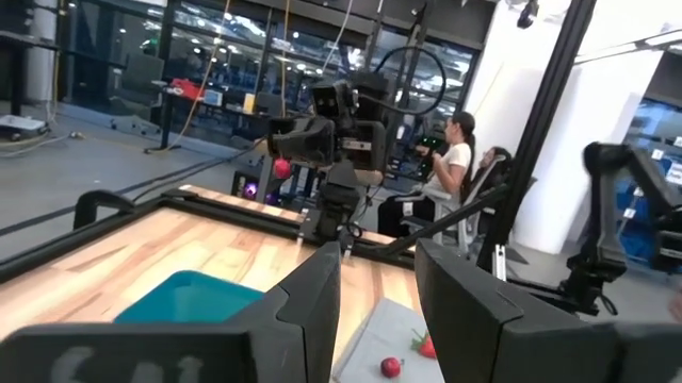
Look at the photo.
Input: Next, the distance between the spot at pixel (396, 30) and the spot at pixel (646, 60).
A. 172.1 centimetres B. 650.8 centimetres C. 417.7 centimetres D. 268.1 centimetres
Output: D
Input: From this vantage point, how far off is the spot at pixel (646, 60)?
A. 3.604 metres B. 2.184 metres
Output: A
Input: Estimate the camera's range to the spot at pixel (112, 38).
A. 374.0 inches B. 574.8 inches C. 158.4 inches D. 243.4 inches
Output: C
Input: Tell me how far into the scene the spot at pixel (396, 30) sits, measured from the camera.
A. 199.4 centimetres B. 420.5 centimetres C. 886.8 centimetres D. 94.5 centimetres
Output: B
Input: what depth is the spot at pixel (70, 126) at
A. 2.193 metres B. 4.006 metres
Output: B
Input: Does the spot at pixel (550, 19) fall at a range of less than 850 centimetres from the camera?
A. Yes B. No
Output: A
